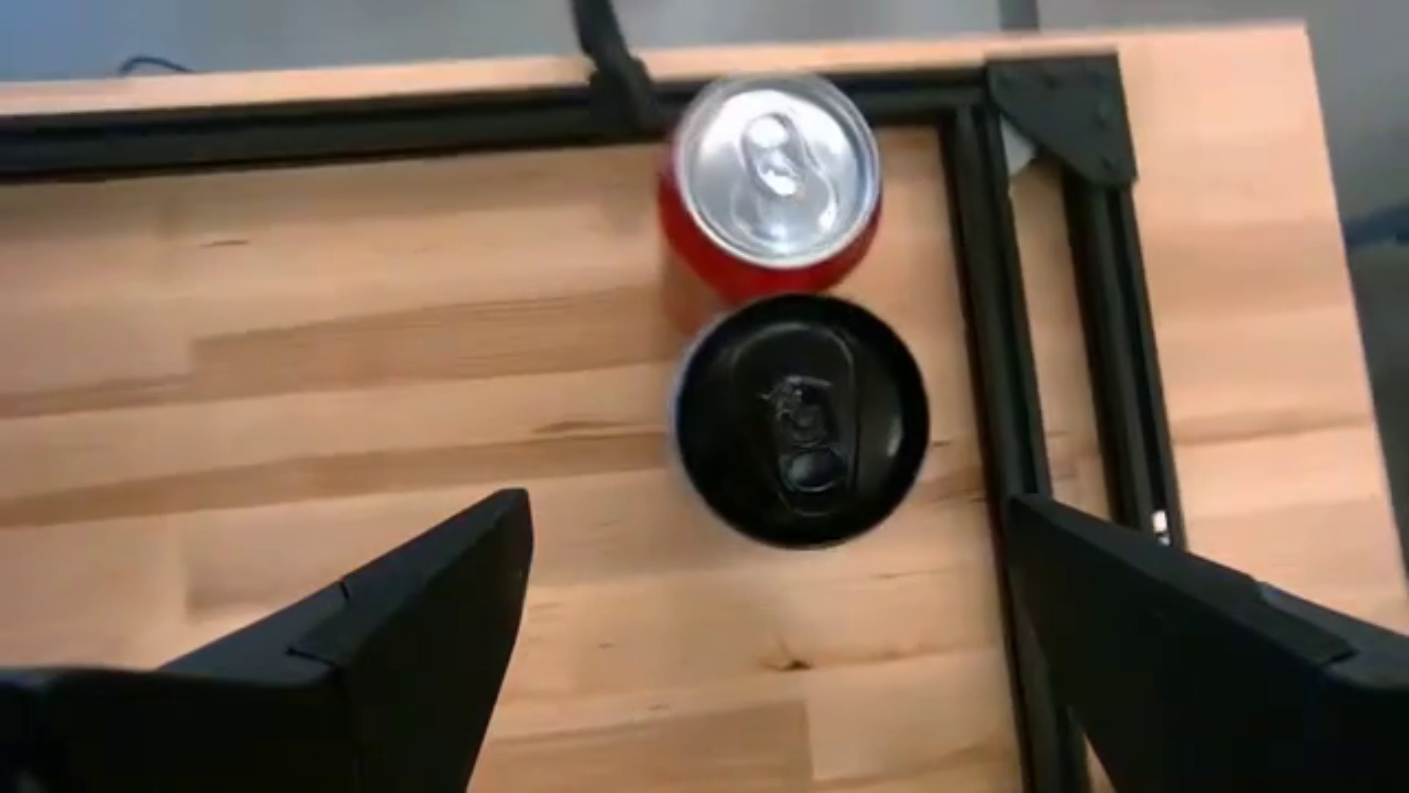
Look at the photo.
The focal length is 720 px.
Input: With the gripper opened to 1.5 inches, will the can located at <771, 168> fit between the fingers?
Output: No
Input: Quick one: depth of the can located at <771, 168>, in inches? Digits only.
Output: 7.4
